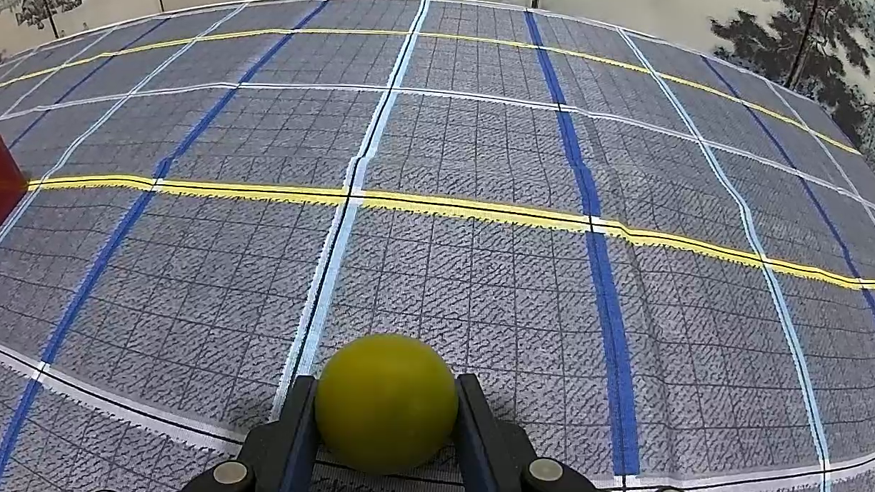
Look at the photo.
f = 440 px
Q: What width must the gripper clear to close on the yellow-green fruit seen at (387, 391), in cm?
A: around 3.4 centimeters
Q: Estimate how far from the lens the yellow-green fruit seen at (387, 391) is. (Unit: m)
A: around 0.096 meters
